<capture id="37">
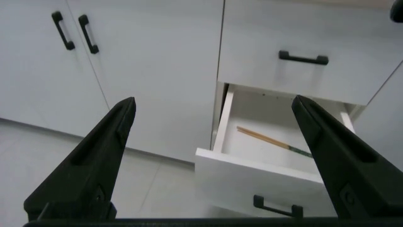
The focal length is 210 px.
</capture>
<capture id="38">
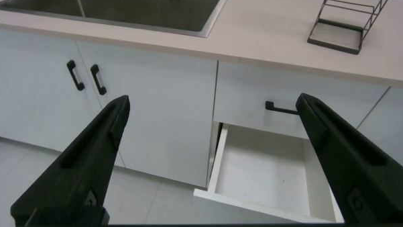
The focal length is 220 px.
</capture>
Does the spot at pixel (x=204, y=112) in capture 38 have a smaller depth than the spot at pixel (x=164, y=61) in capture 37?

Nope.

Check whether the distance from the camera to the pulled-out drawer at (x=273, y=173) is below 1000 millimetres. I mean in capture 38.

Yep.

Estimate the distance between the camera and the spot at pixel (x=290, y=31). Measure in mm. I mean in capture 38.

614 millimetres.

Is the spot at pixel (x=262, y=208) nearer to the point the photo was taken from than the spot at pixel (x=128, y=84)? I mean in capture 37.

Yep.

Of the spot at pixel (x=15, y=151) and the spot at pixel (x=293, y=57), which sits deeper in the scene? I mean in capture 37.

The spot at pixel (x=15, y=151).

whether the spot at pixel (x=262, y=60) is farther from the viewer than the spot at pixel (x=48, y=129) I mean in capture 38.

Nope.

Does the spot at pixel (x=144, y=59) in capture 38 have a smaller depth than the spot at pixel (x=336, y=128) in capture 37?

Nope.

